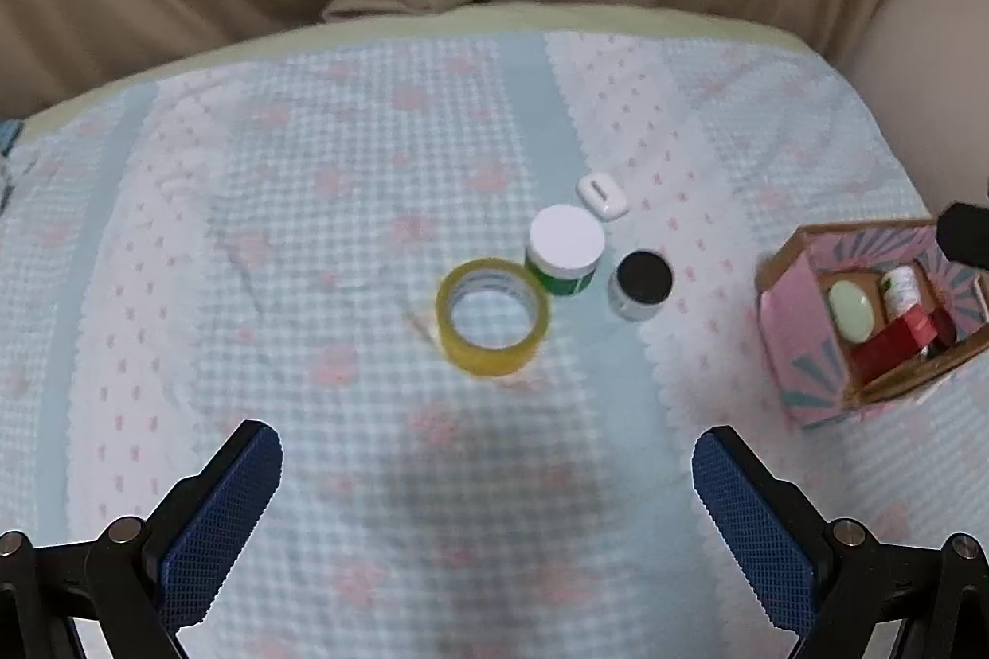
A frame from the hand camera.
**Could you estimate how far the small black-lidded jar is from the camera? Use cm. Answer in a sentence.**
The estimated depth of the small black-lidded jar from the camera is 45.2 centimetres.

**Please check if the white lid at (x=564, y=249)'s width goes beyond 10 centimetres. (Y/N)**
N.

**Along the viewing direction, how far away is the white bottle? Use cm. Answer in a sentence.**
The white bottle sits 44.0 centimetres from the camera.

**In terms of distance to the camera, which is greater: the bed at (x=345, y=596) or the yellow tape roll? Answer in a sentence.**
Of the bed and the yellow tape roll, the one sitting further away is the yellow tape roll.

